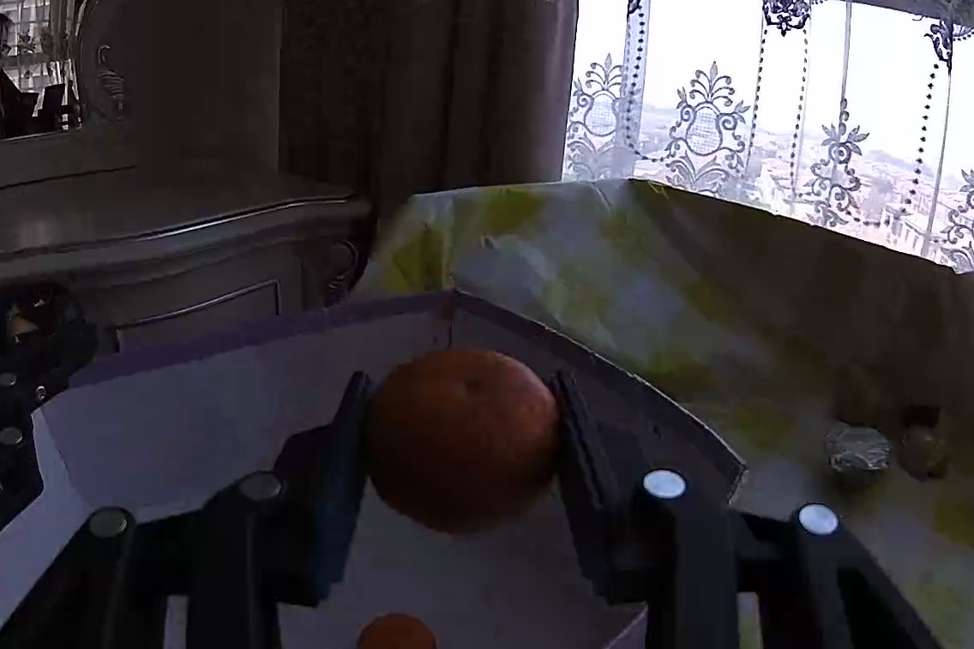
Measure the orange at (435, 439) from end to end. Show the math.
Physical size ≈ 3.7 cm
Edge pixels: (366, 437), (558, 445)
Size in the image = sqrt((558 - 366)^2 + (445 - 437)^2) = 192 px
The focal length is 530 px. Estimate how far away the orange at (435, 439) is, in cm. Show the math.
Distance = focal length * physical size / size in the image = 530 * 3.7 / 192 = 10.2 cm
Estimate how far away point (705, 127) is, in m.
0.589
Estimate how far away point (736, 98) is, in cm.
55.6
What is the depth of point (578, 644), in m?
0.223
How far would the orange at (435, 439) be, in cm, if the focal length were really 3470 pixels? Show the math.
Distance = focal length * physical size / size in the image = 3470 * 3.7 / 192 = 66.9 cm
